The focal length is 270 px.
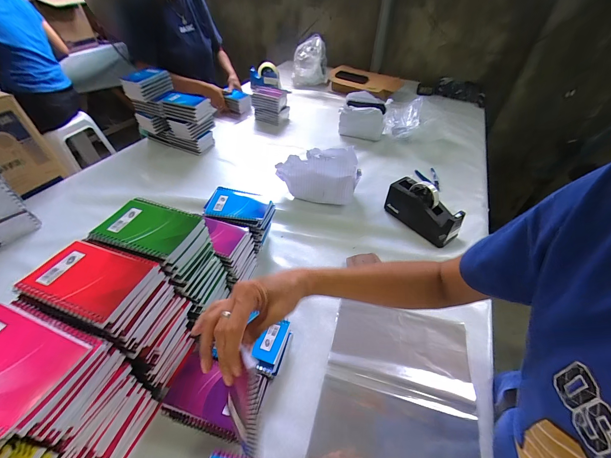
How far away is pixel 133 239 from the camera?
37.5cm

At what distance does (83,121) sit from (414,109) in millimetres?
2144

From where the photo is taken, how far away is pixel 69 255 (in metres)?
0.349

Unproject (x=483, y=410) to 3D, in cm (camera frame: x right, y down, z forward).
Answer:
(29.7, 30.1, 44.0)

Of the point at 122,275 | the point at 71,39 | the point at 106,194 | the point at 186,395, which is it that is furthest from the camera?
the point at 71,39

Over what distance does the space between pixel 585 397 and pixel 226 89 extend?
1504mm

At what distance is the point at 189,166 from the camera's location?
0.972 m

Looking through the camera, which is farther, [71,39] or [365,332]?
[71,39]

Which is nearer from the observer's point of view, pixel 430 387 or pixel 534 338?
pixel 534 338

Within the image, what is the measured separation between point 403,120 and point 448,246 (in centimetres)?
62.8

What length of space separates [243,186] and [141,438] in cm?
75.5

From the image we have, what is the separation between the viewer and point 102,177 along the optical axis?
0.913 meters

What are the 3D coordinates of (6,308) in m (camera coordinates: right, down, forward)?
(-0.325, 0.086, 0.293)

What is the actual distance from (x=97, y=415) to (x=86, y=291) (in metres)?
0.165

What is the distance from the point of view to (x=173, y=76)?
1252 mm

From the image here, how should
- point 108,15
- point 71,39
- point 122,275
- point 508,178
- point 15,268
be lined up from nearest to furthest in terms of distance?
point 122,275 → point 15,268 → point 108,15 → point 508,178 → point 71,39

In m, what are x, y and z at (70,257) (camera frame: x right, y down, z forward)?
(-0.303, 0.037, 0.347)

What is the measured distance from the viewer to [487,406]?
44.2 centimetres

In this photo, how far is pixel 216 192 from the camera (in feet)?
2.056

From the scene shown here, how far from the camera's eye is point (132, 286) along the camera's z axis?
1.050 ft

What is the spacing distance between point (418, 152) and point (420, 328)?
0.752 meters

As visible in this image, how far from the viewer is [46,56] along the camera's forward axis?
154.0 cm
